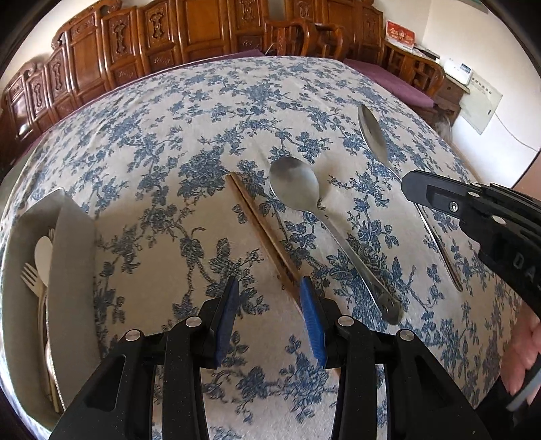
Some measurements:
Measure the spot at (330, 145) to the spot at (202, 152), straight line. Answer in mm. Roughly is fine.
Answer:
143
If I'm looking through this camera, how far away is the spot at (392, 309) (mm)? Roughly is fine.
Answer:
129
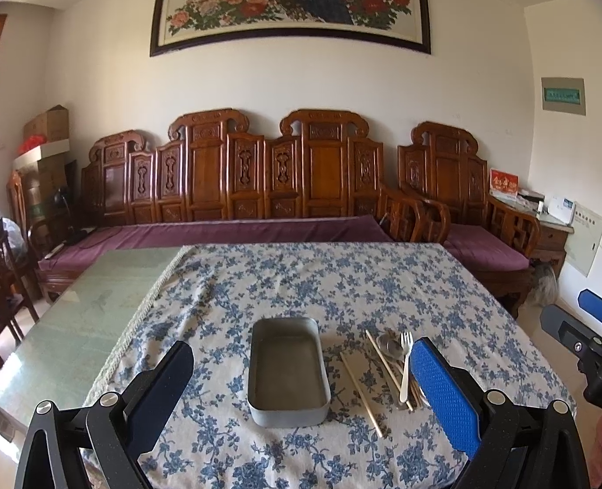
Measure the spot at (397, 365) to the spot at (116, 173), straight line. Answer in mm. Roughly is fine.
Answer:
1930
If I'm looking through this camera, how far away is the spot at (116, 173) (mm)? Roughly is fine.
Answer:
1493
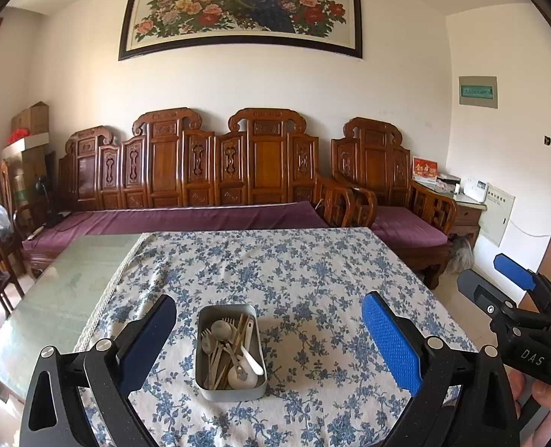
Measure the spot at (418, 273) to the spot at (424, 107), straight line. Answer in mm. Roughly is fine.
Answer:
1399
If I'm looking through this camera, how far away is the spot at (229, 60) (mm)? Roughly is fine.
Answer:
1279
